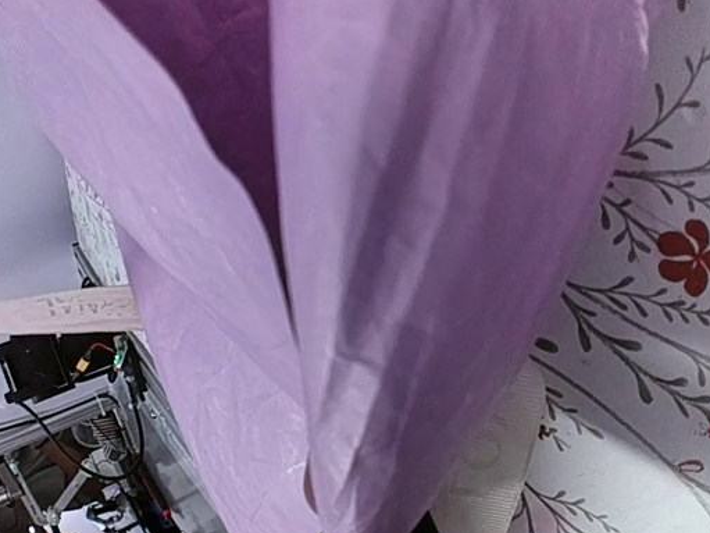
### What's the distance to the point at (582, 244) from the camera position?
0.087 m, roughly.

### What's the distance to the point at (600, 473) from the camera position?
0.096 m, roughly.

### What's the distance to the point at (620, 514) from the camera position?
0.094 m, roughly.

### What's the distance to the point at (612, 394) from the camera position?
0.090 m, roughly.

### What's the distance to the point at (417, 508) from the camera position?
0.068 m, roughly.

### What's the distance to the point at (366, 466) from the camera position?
0.065 m, roughly.

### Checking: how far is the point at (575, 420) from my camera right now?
The camera is 0.099 m from the point at (575, 420).

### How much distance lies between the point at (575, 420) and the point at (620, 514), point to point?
Somewhere around 0.029 m.

